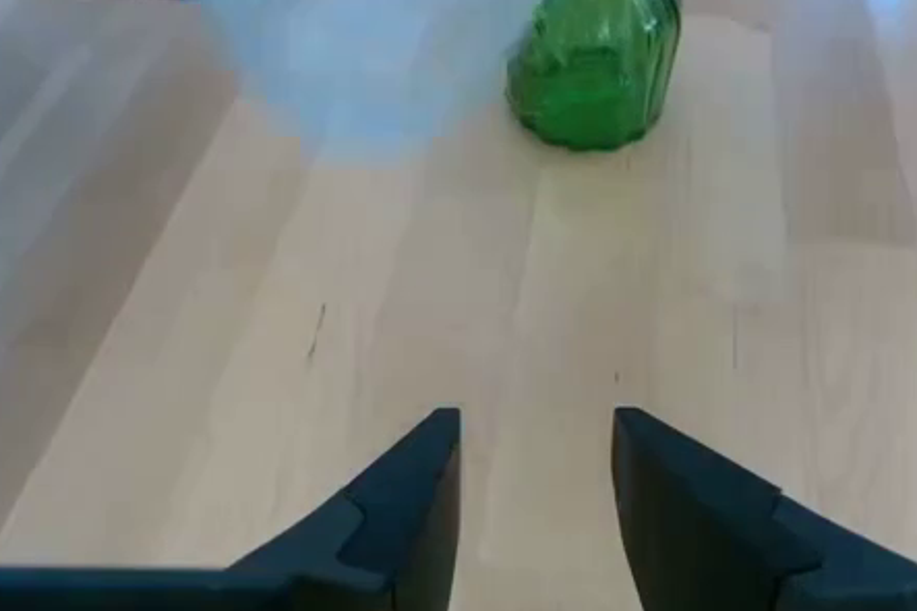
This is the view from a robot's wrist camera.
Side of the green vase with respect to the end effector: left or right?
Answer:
Right.
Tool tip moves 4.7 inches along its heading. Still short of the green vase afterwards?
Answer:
Yes.
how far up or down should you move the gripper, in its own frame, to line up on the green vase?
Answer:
2.3 inches up.
